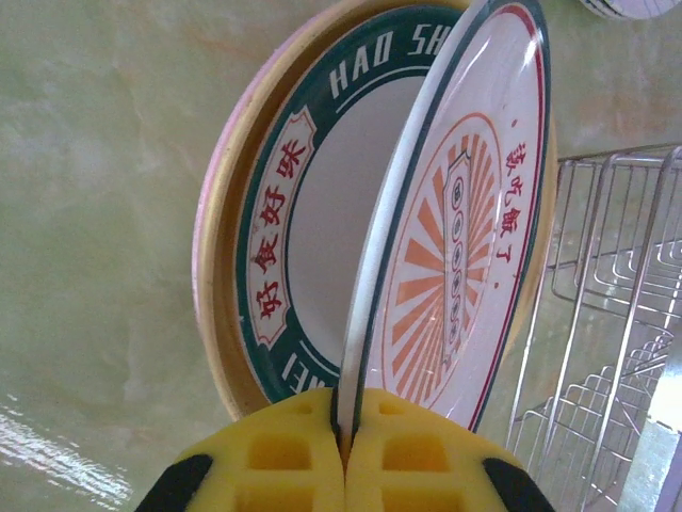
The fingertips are 84mm off the table.
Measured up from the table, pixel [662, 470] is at 100mm.
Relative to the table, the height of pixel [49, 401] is 0mm.
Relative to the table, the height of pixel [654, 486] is 99mm.
